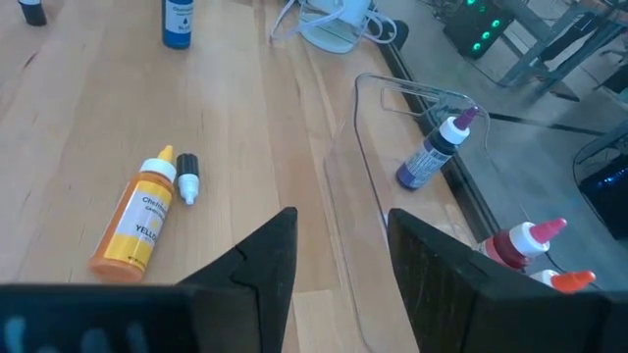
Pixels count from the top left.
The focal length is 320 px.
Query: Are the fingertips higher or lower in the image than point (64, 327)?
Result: Higher
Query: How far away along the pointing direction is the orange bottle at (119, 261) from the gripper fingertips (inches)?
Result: 3.2 inches
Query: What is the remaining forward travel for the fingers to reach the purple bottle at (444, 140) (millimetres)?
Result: 237 millimetres
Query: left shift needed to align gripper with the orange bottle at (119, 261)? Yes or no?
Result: Yes
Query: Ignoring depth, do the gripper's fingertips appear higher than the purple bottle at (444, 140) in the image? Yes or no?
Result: No
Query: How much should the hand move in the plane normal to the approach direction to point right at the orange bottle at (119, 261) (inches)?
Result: 5.4 inches left, then 2.7 inches down
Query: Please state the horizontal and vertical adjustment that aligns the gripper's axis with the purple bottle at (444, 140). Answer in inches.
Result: 5.1 inches right, then 1.1 inches down
